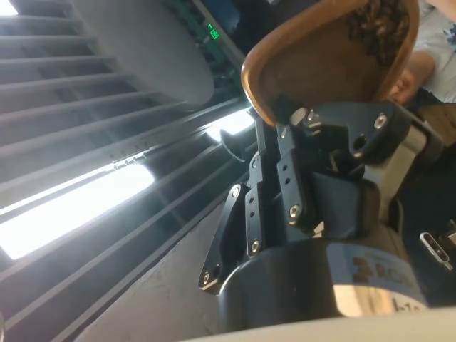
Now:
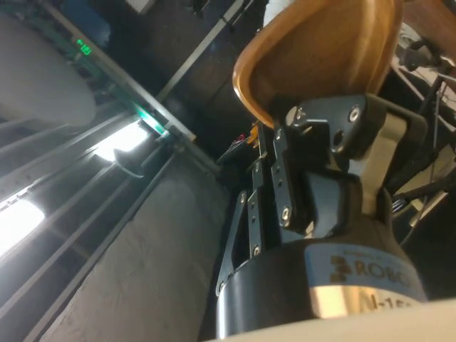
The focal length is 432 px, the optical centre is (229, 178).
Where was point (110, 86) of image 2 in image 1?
[230, 71]
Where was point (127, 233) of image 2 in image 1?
[221, 210]
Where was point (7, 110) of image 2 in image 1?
[138, 81]
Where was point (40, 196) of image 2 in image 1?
[153, 162]
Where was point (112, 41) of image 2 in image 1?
[239, 29]
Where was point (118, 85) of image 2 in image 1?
[237, 71]
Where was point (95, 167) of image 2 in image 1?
[204, 144]
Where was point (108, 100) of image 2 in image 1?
[226, 84]
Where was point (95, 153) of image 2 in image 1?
[205, 131]
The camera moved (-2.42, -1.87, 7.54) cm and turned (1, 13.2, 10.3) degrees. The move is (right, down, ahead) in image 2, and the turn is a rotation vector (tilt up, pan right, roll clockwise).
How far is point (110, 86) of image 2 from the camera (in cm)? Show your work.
Match in image 1: (230, 71)
Lens distortion: small
Corrected for the turn = (230, 71) rotated by (-1, -13.2, -10.3) degrees = (110, 86)
Disparity in x = 110 - 110 = 0 px, too small to triangulate
Estimated depth: about 402.2 cm
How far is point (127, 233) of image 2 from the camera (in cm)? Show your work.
Match in image 1: (221, 210)
Lens distortion: small
Corrected for the turn = (221, 210) rotated by (-1, -13.2, -10.3) degrees = (127, 229)
Disparity in y = 229 - 233 = -4 px, too small to triangulate
Estimated depth: about 301.0 cm
